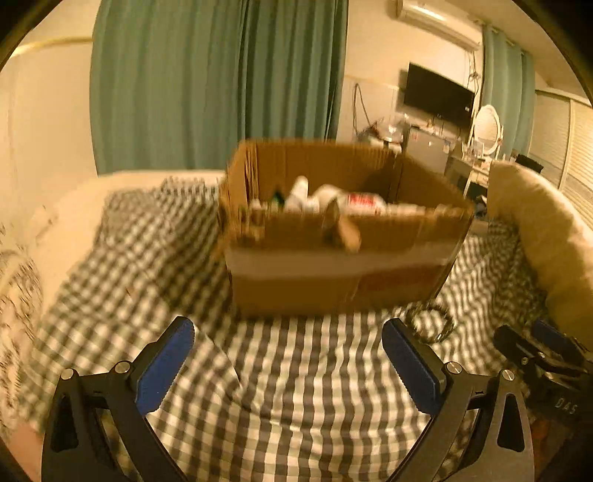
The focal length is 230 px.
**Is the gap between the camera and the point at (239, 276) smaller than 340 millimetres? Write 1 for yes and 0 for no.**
1

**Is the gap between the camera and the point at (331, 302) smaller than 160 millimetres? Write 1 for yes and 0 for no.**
0

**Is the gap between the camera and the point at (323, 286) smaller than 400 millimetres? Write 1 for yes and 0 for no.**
1

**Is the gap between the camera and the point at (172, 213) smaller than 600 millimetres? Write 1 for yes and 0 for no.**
1

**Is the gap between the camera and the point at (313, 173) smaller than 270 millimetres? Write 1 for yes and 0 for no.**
0

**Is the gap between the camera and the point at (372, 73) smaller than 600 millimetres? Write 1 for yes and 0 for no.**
0

